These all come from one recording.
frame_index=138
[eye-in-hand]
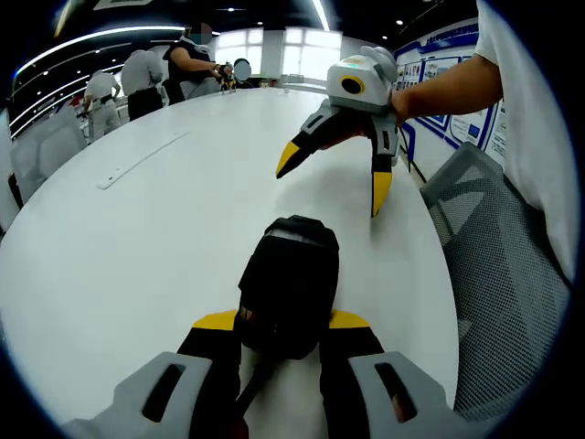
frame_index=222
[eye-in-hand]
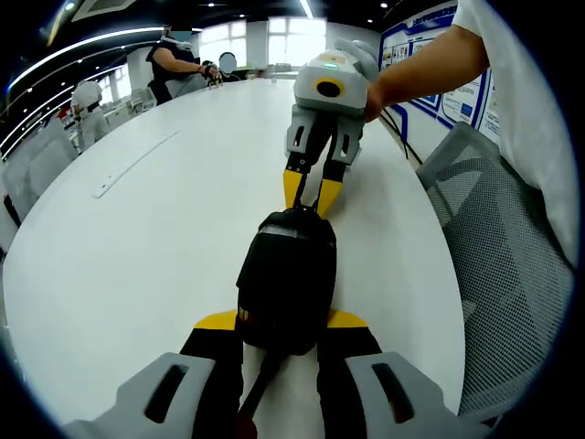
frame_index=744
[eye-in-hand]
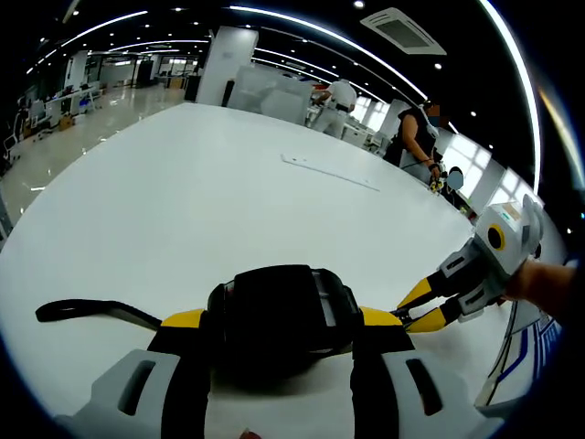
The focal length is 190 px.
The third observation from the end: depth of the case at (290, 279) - 8cm
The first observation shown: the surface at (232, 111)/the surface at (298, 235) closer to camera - The surface at (298, 235)
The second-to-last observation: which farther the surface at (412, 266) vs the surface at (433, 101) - The surface at (433, 101)
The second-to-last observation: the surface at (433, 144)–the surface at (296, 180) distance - 240cm
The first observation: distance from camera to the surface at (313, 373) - 11cm
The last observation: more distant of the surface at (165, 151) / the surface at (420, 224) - The surface at (420, 224)
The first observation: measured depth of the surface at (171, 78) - 91cm
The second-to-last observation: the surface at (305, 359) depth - 12cm
